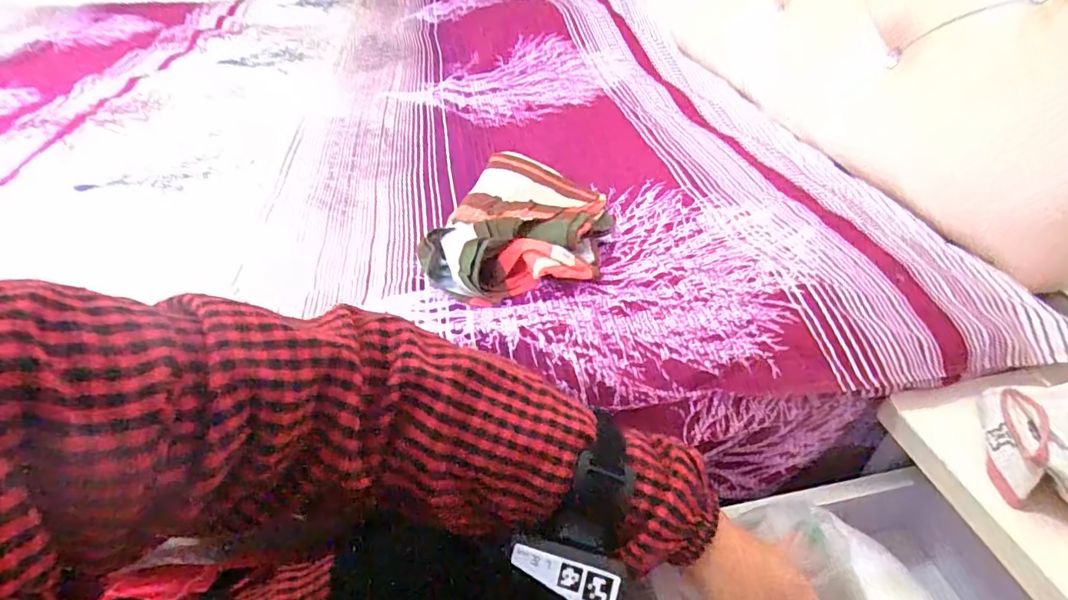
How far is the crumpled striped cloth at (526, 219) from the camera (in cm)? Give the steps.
Opposite edges: (429, 232), (611, 230)
True size ≈ 18.0 cm
Size in pixels = √((611 - 429)² + (232 - 230)²) = 182 px
Focal length ≈ 530 px
Depth = focal length · true size / size in pixels = 530 · 18.0 / 182 = 52.4 cm
